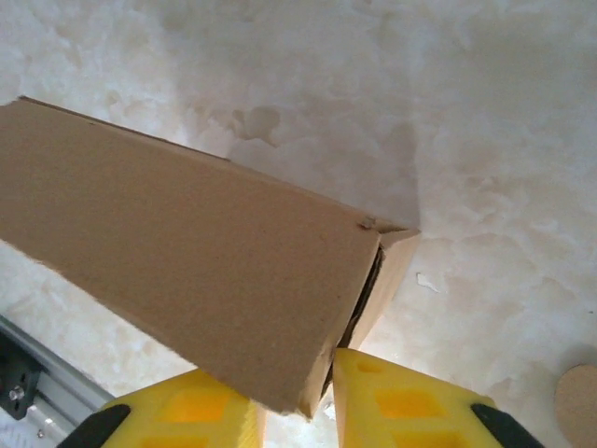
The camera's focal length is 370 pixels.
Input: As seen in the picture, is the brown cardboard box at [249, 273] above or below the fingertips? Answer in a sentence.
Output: In the picture, the brown cardboard box at [249, 273] is above the fingertips.
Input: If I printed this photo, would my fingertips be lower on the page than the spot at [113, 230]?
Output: Yes.
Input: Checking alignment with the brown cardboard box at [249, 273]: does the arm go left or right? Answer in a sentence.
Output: Relative to my fingers, the brown cardboard box at [249, 273] is on my left.
